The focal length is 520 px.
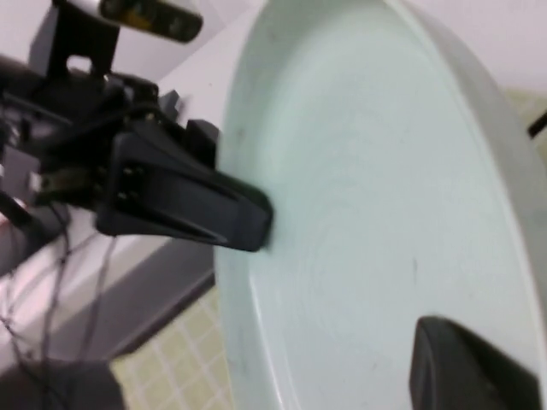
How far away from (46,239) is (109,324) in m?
0.204

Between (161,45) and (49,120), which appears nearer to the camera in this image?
(49,120)

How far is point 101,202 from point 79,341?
23.27 inches

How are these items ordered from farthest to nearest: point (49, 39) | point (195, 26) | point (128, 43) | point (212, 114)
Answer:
1. point (128, 43)
2. point (212, 114)
3. point (195, 26)
4. point (49, 39)

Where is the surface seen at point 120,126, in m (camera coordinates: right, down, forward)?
(-0.073, -0.043, 0.250)

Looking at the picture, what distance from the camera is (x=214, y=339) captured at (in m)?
0.623

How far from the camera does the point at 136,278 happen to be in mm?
756

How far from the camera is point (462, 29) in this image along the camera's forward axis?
727 millimetres

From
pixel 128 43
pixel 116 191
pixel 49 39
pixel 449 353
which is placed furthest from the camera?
pixel 128 43

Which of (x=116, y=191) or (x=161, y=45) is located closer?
(x=116, y=191)

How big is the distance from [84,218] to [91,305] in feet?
0.589

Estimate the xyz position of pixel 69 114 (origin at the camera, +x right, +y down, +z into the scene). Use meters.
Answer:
(-0.096, -0.049, 0.249)

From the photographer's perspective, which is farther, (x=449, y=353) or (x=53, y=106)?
(x=53, y=106)

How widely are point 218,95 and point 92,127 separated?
749mm

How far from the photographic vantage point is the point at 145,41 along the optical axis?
141.5 cm

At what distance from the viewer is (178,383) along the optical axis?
60.1 cm

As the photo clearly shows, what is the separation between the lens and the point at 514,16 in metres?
0.632

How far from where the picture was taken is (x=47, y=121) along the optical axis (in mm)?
247

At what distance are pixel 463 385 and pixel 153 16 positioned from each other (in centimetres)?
24.2

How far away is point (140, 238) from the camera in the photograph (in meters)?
0.734

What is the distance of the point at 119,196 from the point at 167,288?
57.3 cm

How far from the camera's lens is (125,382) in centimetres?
65.1

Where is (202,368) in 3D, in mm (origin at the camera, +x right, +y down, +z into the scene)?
(-79, 175, 598)
